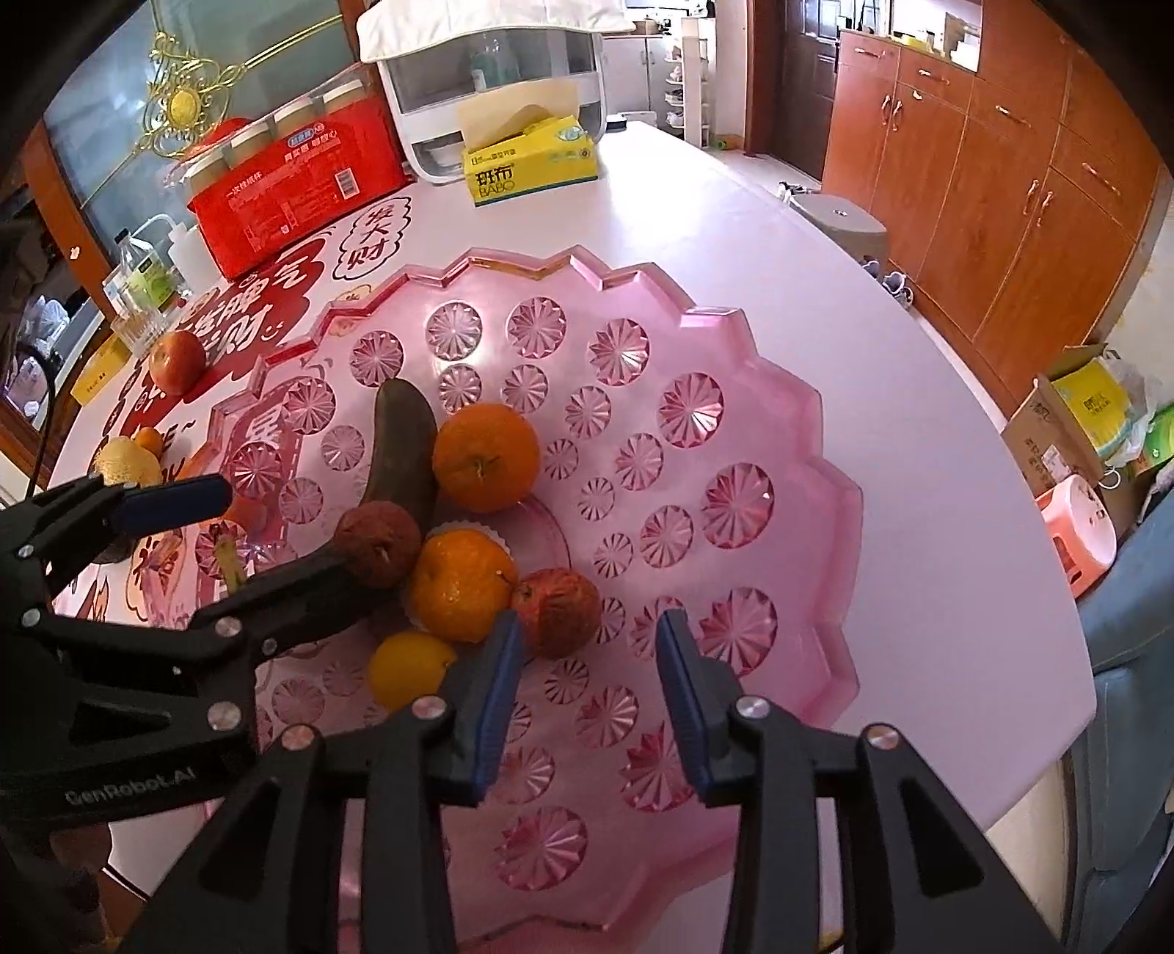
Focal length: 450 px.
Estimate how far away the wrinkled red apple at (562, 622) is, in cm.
15.2
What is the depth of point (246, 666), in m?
0.075
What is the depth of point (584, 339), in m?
0.188
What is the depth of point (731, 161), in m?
2.098
